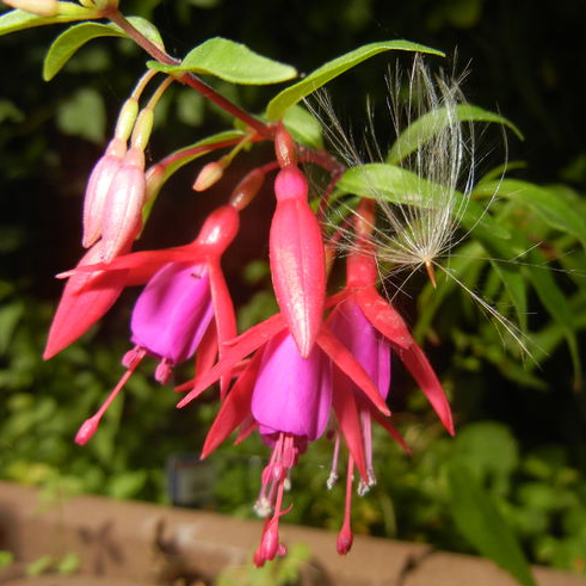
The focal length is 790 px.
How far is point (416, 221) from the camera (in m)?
0.142
